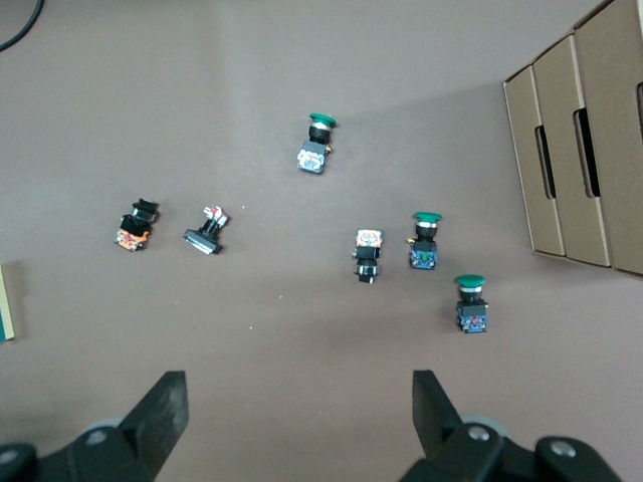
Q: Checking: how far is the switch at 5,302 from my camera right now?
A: It's 61.1 cm away.
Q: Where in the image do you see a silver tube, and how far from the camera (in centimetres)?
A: I can't find the silver tube in this picture.
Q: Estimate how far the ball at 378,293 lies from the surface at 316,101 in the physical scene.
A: I can't see the ball here.
